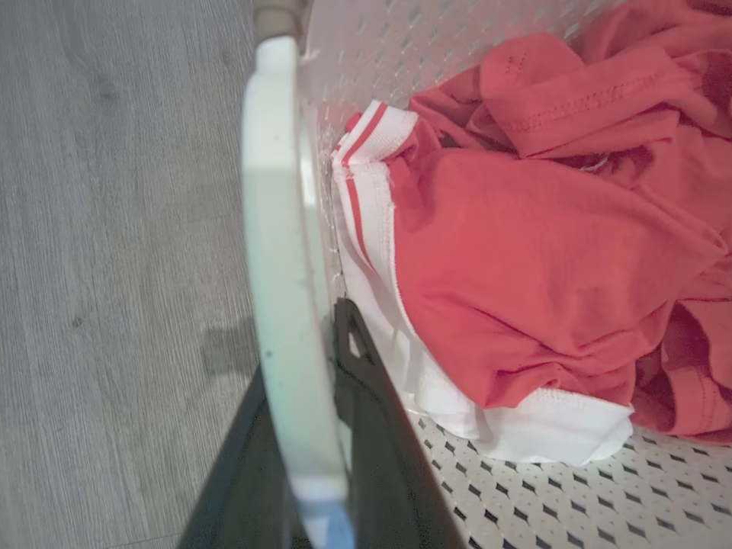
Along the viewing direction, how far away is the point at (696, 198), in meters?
The camera is 0.16 meters from the point at (696, 198).
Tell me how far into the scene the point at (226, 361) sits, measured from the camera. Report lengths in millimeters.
I'd estimate 376 millimeters.
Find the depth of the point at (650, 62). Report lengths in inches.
Its depth is about 6 inches.
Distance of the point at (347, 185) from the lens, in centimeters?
15 centimeters from the camera.
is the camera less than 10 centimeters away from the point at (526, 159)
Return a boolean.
false
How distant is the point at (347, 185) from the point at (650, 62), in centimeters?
About 12 centimeters.
